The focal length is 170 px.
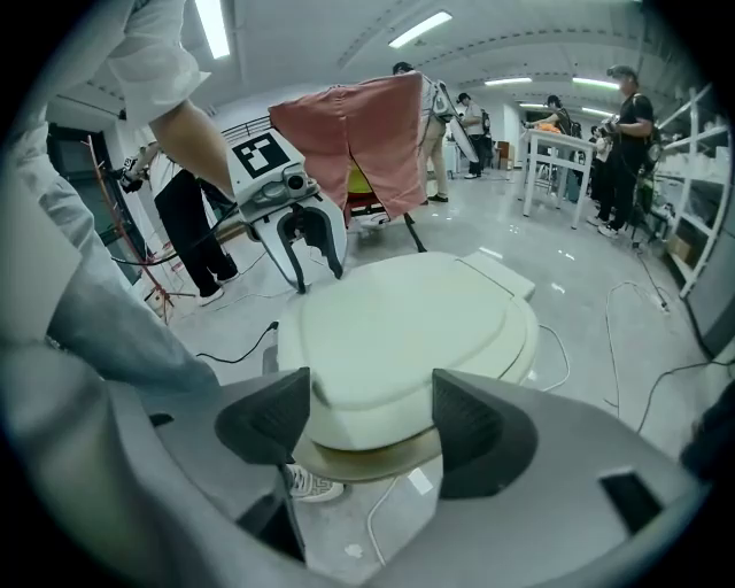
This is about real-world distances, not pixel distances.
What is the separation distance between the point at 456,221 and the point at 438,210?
324 mm

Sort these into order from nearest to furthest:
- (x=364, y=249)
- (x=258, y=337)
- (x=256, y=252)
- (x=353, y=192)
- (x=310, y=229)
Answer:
(x=310, y=229), (x=258, y=337), (x=353, y=192), (x=364, y=249), (x=256, y=252)

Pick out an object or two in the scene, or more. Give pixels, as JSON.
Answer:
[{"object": "shoe", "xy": [303, 484]}]

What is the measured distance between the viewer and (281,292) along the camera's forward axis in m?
0.967

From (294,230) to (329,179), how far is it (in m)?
0.615

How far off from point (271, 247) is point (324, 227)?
7.7 centimetres

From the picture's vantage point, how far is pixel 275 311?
848mm

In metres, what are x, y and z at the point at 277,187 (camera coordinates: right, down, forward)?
(-0.113, -0.122, 0.177)

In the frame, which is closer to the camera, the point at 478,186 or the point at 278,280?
the point at 278,280

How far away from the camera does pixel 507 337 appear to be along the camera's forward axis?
0.347ft

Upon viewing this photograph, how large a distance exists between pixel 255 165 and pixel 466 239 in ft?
4.046

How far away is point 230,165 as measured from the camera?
0.456 ft

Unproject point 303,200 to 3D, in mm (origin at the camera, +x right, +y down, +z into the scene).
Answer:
(-88, -115, 204)

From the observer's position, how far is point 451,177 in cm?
297.5

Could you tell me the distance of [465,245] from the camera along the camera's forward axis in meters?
1.028

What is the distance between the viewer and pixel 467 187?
2.279m

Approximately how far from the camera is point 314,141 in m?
0.567

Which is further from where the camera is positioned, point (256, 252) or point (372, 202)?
point (256, 252)
